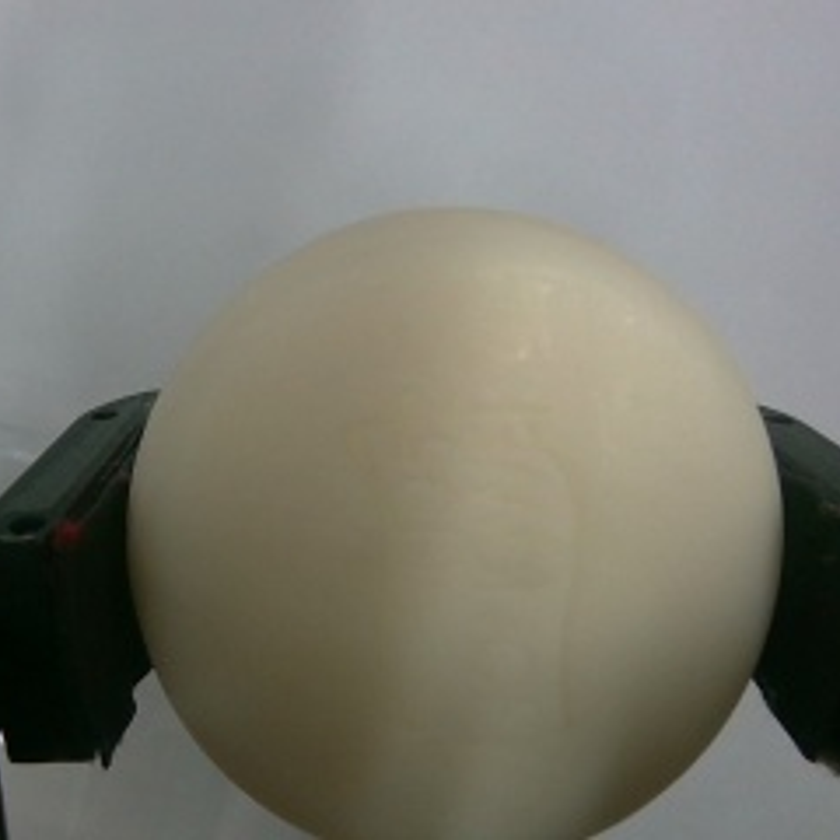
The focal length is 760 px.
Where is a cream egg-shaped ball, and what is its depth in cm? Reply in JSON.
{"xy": [456, 512], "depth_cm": 6.7}
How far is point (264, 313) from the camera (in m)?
0.072
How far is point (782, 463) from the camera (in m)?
0.081
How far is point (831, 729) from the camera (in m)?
0.071
